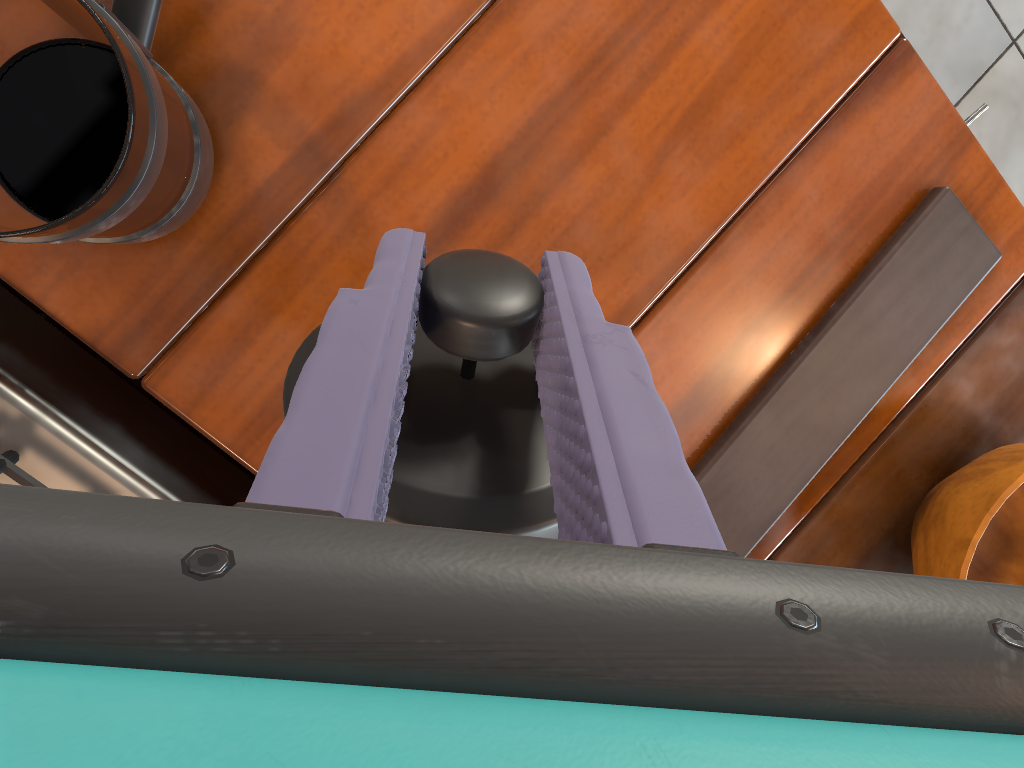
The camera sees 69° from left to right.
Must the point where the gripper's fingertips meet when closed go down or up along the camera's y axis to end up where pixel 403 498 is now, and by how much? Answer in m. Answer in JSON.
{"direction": "down", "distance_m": 0.055}

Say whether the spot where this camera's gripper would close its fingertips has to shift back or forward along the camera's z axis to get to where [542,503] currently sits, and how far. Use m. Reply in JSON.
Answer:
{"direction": "back", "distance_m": 0.023}

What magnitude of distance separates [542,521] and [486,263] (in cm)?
6.5

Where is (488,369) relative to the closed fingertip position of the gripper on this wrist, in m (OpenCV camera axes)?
(0.002, 0.024, 0.004)

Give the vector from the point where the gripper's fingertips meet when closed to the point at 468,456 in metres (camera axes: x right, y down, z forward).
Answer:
(-0.002, 0.046, -0.019)

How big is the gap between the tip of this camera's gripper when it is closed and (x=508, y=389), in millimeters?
31

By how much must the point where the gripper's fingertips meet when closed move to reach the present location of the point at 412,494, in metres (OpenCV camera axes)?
(-0.015, 0.054, -0.029)

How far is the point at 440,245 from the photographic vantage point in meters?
0.468

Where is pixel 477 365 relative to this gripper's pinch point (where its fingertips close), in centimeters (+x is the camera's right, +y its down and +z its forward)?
(-0.1, 2.3, 0.5)

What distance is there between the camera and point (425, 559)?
75 mm

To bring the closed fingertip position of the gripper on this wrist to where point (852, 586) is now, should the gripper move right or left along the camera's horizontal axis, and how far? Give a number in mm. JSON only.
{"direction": "right", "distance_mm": 46}

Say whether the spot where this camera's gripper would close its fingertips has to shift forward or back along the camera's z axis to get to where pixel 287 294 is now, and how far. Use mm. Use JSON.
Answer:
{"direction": "forward", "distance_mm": 246}

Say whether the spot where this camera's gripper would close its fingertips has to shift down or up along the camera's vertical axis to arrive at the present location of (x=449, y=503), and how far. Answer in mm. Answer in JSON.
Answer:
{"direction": "down", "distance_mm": 56}

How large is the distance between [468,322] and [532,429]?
38mm

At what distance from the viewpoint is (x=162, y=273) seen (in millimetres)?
434

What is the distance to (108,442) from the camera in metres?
0.428

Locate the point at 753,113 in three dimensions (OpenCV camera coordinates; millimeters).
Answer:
(161, -180, 499)

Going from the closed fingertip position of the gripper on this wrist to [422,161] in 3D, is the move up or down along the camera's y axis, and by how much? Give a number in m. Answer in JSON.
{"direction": "up", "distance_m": 0.107}

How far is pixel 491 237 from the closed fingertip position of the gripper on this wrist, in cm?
27.6

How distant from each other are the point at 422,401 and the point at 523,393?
28mm
